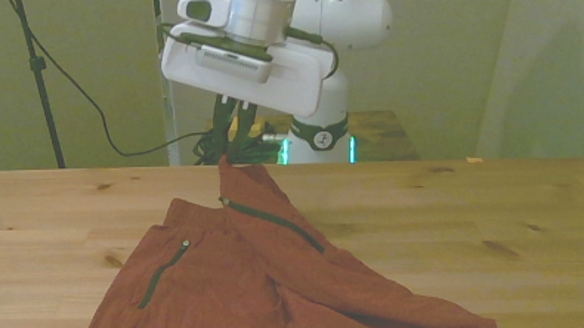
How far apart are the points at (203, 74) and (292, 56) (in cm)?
11.3
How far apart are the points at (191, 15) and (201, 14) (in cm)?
1.3
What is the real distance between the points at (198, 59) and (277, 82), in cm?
10.0
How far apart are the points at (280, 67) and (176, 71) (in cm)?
13.1
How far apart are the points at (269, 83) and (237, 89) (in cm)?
4.2
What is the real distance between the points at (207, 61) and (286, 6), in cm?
11.5
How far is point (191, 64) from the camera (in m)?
0.709
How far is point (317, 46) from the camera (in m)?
0.671
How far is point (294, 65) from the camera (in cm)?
67.4
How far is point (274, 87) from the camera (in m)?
0.692
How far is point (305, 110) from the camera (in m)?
0.692
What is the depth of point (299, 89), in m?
0.684
